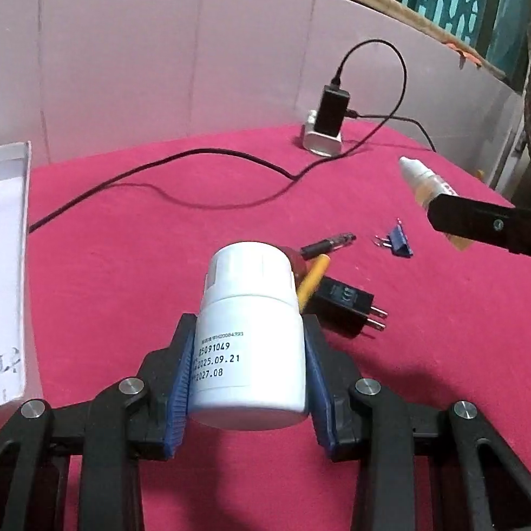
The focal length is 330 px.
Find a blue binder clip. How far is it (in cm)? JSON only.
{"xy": [396, 237], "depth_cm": 31.9}
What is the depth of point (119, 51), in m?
0.322
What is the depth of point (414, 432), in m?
0.065
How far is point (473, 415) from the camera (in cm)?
6.0
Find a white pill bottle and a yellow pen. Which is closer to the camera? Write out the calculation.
White pill bottle: at (249, 340), depth ≈ 8.9 cm
Yellow pen: at (313, 283), depth ≈ 23.5 cm
Compare the depths: 8.9 < 23.5
Closer: white pill bottle
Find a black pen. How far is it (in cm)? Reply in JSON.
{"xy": [326, 243], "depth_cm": 29.4}
